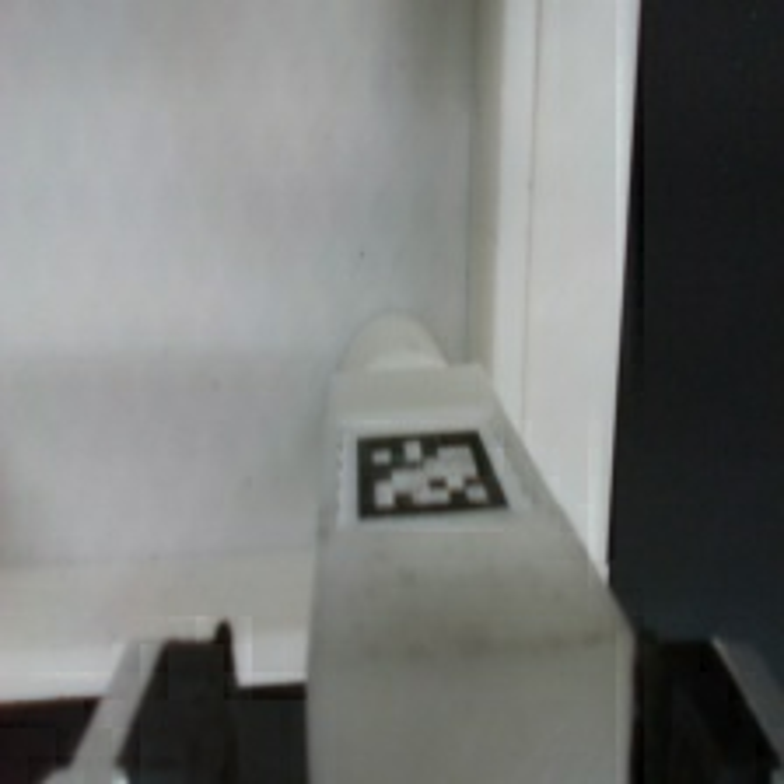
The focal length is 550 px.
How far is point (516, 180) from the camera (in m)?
0.115
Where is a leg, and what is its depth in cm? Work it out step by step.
Location: (439, 579)
Edges: (320, 549), (582, 549)
Apparent size = 582 - 320 = 262 px
Actual size ≈ 3.2 cm
Depth = focal length * actual size / apparent size = 550 * 3.2 / 262 = 6.7 cm
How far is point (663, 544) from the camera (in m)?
0.159
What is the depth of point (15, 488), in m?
0.137
